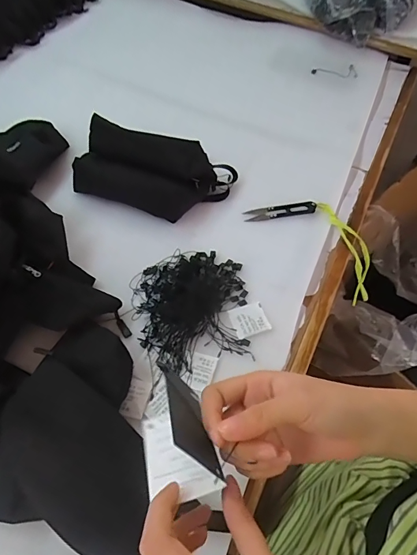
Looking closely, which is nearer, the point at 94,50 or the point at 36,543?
the point at 36,543

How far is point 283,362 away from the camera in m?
0.466

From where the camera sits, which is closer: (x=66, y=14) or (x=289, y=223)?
(x=289, y=223)

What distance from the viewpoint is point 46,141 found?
599 mm

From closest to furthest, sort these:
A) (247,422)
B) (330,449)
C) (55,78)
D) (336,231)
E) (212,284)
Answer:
(247,422), (330,449), (212,284), (336,231), (55,78)

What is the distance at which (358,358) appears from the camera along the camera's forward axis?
64.3 centimetres

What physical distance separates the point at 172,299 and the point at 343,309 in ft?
1.347

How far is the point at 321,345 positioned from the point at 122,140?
431 millimetres

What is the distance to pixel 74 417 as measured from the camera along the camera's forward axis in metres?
0.370

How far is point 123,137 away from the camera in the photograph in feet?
1.792

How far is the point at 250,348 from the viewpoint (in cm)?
46.4

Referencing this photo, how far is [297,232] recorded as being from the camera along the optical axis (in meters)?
0.564

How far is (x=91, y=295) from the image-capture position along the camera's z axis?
467 millimetres

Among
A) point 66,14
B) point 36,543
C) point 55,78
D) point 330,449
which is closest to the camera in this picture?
point 330,449

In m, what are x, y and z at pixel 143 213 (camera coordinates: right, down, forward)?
(-0.089, -0.087, 0.557)

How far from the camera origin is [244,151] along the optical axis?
2.156ft

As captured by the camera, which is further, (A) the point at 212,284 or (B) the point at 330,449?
(A) the point at 212,284

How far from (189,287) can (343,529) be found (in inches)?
10.60

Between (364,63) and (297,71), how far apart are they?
140mm

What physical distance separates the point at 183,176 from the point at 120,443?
352 mm

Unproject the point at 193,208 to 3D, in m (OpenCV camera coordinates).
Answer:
(-0.021, -0.097, 0.575)

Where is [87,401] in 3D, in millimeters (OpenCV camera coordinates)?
(-113, 116, 379)

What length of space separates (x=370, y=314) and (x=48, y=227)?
0.514 meters
